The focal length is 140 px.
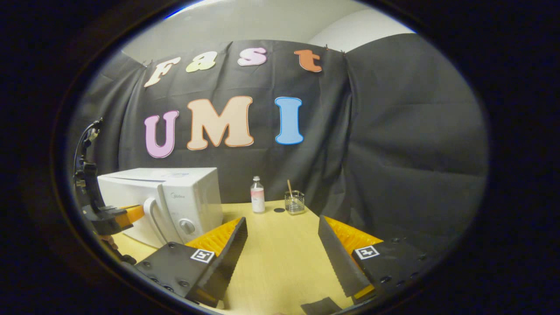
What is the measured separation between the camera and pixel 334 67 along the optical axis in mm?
759

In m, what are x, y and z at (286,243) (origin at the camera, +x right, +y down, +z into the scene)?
(0.016, 0.284, 0.359)

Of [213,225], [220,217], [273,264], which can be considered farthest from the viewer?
[220,217]

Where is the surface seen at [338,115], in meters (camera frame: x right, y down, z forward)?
(0.364, -0.329, 0.805)

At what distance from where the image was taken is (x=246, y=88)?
67.2 centimetres

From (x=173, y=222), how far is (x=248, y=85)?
2.589ft

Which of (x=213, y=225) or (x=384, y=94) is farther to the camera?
(x=384, y=94)

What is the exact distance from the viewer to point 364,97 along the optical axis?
70.4 cm

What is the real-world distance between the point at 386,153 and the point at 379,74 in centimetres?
56.9

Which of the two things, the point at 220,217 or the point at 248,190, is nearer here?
the point at 220,217

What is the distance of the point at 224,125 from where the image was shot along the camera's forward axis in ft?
2.154

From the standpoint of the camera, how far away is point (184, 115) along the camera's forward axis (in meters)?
0.598

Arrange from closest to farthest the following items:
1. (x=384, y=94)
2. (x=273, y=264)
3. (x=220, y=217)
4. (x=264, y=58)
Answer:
(x=273, y=264), (x=220, y=217), (x=384, y=94), (x=264, y=58)

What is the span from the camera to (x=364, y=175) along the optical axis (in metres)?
0.767

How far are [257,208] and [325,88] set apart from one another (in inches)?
35.05

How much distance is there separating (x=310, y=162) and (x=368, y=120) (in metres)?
0.477

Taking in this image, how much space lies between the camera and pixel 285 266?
9.83 inches

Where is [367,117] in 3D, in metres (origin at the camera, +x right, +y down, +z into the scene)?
(0.528, -0.300, 0.708)

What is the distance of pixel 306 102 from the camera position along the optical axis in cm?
74.9

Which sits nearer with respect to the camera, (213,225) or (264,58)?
(213,225)

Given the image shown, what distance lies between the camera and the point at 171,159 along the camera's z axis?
1.972ft

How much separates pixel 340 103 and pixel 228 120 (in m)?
0.692

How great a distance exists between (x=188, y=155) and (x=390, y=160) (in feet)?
3.612
